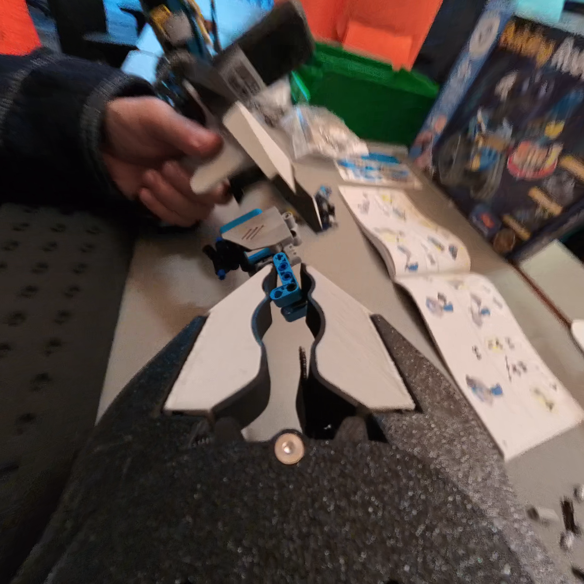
Q: What's the as-the-crow-flies distance from the dark printed box near <505, 126> to the blue beam near <284, 286>? Give it in centimeters.
A: ~45.3 cm
Q: What's the as-the-crow-flies distance from the grey table near <341, 262> to the open instruction booklet near <458, 316>? Give it in centimeters.
A: ~13.9 cm
Q: What's the as-the-crow-flies distance from the surface at <299, 280> to the green bin near <363, 85>? Give it in centimeters.
A: ~41.9 cm
